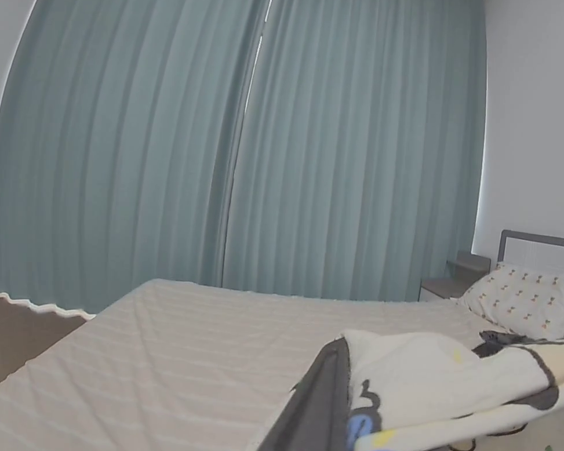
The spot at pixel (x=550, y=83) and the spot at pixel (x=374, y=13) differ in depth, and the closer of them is the spot at pixel (x=550, y=83).
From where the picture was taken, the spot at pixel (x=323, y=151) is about 5.6 ft away.
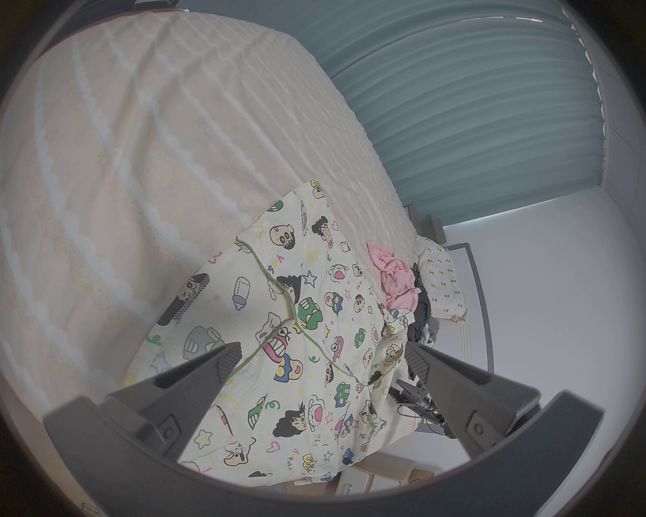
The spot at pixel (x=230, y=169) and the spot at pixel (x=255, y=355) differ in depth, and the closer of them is the spot at pixel (x=255, y=355).
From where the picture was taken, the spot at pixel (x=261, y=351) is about 0.6 ft away.
